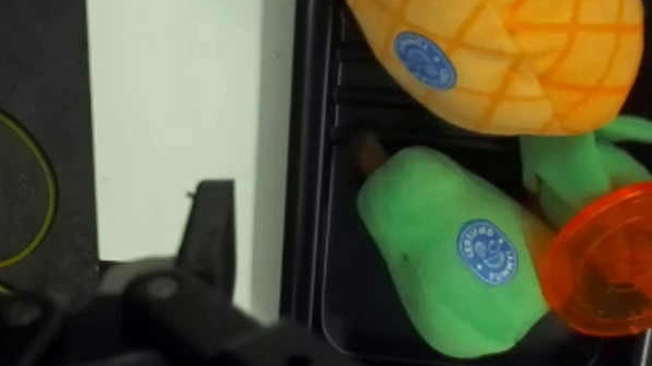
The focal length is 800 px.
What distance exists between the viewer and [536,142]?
28.2 centimetres

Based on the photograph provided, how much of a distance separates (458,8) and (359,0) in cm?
3.8

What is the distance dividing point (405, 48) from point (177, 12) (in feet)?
0.36

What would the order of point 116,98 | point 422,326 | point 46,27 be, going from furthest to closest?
1. point 46,27
2. point 116,98
3. point 422,326

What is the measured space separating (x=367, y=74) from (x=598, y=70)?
8.9cm

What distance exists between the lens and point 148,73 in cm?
31.7

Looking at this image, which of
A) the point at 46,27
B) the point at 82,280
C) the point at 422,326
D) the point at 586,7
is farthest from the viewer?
the point at 82,280

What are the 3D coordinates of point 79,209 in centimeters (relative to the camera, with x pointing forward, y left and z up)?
(121.2, 37.6, -3.9)

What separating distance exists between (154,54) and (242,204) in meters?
0.07

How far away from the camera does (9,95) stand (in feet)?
3.73

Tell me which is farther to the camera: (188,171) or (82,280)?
(82,280)

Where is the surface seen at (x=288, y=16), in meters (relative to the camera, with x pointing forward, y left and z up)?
(0.307, 0.015, 0.065)

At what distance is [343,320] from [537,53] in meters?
0.15

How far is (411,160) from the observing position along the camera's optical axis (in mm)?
291

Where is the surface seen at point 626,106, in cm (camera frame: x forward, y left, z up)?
(30.6, -11.4, 2.9)

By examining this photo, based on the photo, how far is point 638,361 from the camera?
12.73 inches

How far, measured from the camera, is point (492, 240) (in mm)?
283

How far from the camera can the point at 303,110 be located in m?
0.29

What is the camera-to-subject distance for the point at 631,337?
0.32 meters

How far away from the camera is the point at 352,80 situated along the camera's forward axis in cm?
29.6

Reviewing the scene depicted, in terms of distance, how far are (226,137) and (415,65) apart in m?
0.11

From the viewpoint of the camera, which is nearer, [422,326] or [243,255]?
[422,326]
